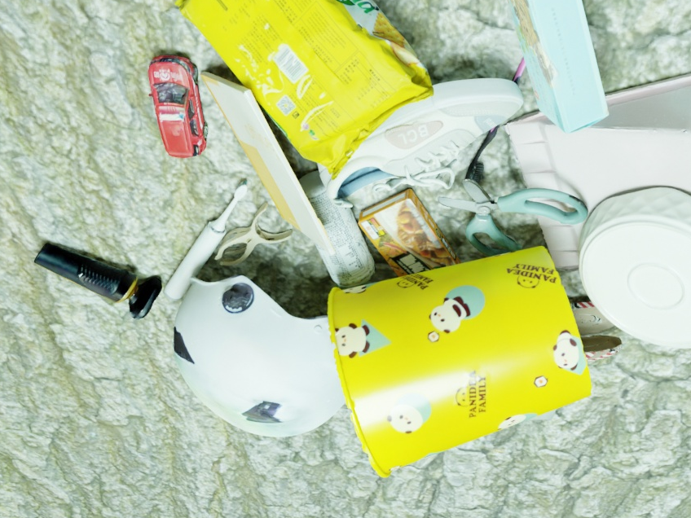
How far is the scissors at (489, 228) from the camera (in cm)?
86.4
